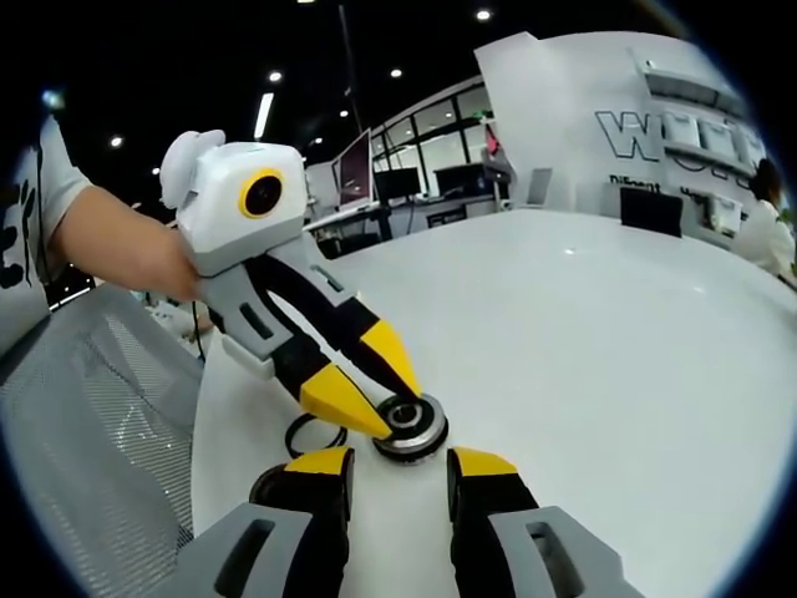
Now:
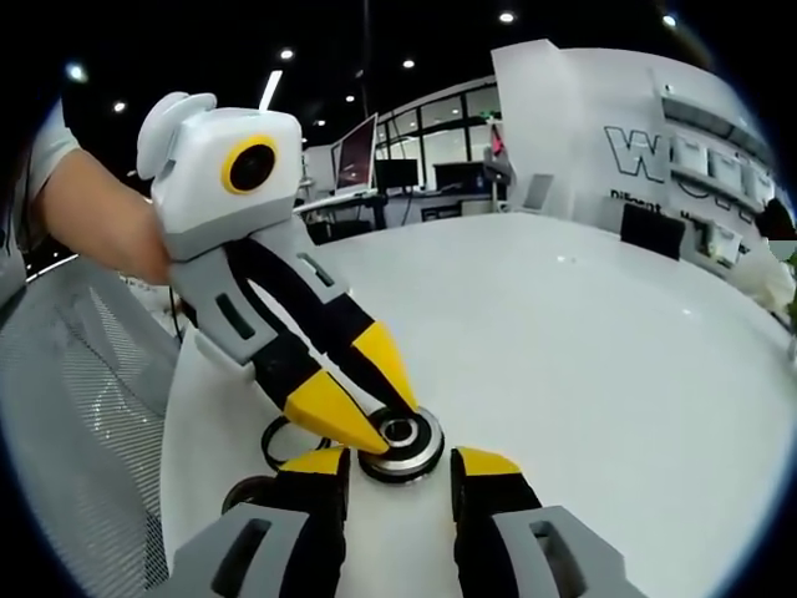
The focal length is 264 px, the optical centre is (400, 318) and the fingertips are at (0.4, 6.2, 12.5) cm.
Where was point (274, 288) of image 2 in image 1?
[290, 296]
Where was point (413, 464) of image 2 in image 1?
[418, 442]
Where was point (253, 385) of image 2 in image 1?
[273, 380]
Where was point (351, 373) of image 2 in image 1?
[361, 365]
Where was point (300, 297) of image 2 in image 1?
[314, 302]
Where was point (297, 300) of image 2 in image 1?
[310, 305]
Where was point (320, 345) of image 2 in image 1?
[333, 343]
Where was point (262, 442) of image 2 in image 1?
[285, 439]
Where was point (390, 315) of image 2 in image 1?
[398, 317]
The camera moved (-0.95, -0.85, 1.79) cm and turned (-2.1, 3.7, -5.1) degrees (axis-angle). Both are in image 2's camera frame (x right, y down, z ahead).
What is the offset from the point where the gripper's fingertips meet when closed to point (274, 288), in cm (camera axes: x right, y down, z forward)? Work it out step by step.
Match in image 1: (290, 296)
Lens distortion: too large to triangulate
Estimated depth ≈ 13.6 cm
Right of the camera ≈ -7.1 cm
Down from the camera ≈ -1.7 cm
Offset = (right, down, depth) − fingertips = (-7.1, -1.7, 13.6) − (0.4, 6.2, 12.5) = (-7.5, -7.9, 1.1) cm
Is that point where the fingertips would close? no
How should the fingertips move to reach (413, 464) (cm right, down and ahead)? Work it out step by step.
Match in image 1: (418, 442)
Lens distortion: too large to triangulate
Estimated depth ≈ 10.7 cm
Right of the camera ≈ 0.6 cm
Down from the camera ≈ 6.6 cm
Offset = (right, down, depth) − fingertips = (0.6, 6.6, 10.7) − (0.4, 6.2, 12.5) = (0.2, 0.4, -1.8) cm
Is that point where the fingertips would close? yes
